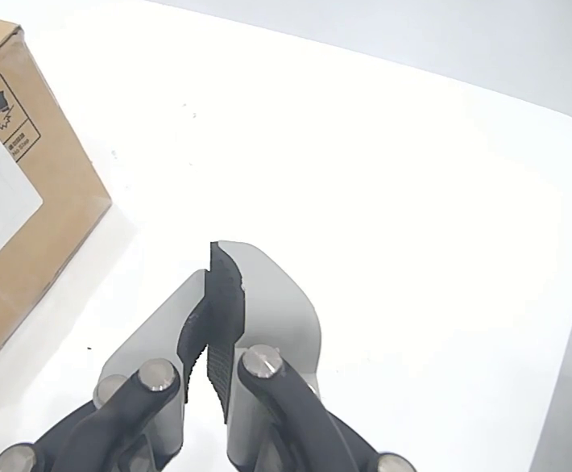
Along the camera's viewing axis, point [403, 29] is 1542 millimeters out.
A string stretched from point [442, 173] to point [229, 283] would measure 307 millimeters.
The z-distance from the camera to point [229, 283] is 112 millimeters.
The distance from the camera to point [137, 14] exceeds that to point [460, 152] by 123 millimeters.
